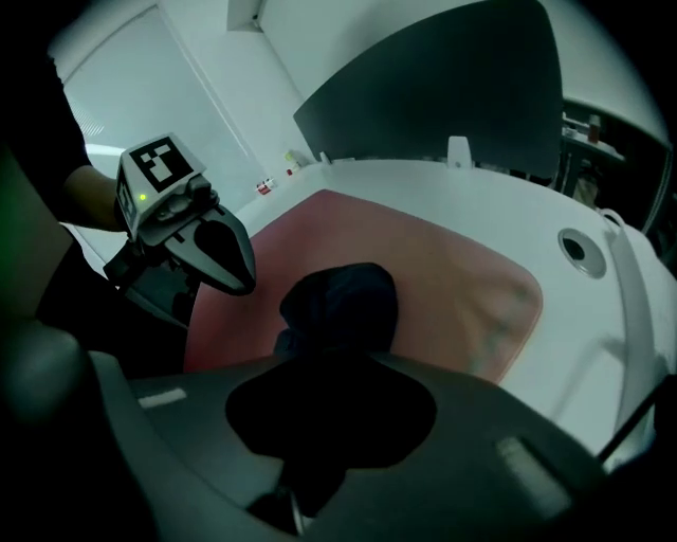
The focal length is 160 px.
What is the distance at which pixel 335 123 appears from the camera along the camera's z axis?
379 mm

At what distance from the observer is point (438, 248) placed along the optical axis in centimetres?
13.8

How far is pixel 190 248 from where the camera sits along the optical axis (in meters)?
0.128

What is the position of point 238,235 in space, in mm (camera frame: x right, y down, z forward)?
(-123, -38, 176)

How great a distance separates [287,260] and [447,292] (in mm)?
202

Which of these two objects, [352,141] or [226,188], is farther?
[226,188]

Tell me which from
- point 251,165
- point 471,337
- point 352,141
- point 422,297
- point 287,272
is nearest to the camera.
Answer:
point 471,337

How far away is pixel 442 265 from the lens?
0.409 ft

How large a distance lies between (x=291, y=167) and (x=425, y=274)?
0.877 m

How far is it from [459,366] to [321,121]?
25.65 inches

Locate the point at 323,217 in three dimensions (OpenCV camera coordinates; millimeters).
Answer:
(-28, -87, 274)

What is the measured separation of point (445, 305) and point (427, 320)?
18 millimetres

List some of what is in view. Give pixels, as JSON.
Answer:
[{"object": "dark cloth", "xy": [341, 303]}]

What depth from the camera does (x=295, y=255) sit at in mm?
230

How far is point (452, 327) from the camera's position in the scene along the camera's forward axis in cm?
9.1

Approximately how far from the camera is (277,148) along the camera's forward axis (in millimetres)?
670

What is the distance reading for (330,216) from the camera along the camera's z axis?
0.265 metres

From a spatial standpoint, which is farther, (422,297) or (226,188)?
(226,188)
